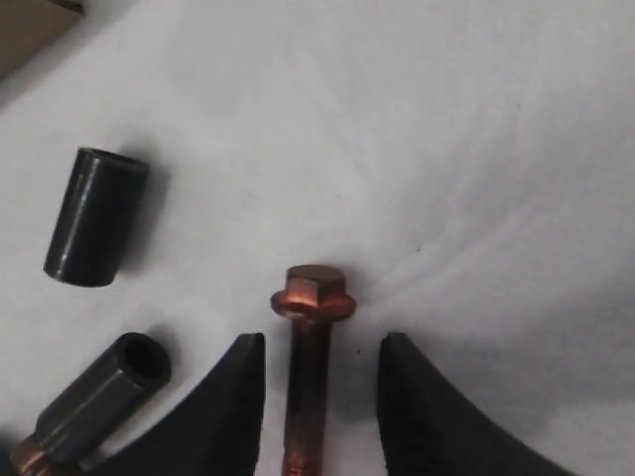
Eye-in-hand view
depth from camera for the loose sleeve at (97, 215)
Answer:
About 12.4 cm
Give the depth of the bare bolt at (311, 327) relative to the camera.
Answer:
About 11.5 cm
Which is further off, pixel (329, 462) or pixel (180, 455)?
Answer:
Pixel (329, 462)
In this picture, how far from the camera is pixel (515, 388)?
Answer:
About 11.6 cm
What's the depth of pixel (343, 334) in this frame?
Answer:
About 12.5 cm
